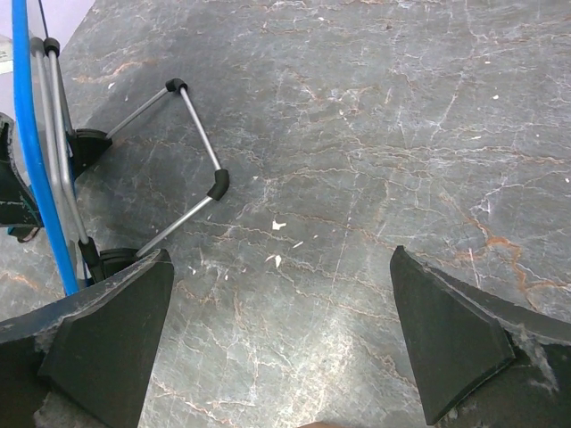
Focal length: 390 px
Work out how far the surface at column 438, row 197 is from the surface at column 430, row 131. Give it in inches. About 1.7 inches.
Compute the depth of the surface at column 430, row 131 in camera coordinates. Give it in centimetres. Estimated at 23.4 centimetres.
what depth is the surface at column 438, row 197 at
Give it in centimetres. About 21.8 centimetres from the camera.
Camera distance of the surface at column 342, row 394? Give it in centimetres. Roughly 20.7 centimetres from the viewpoint.
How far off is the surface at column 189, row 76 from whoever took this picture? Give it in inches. Its depth is about 14.9 inches.
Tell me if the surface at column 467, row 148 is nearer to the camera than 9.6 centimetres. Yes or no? no
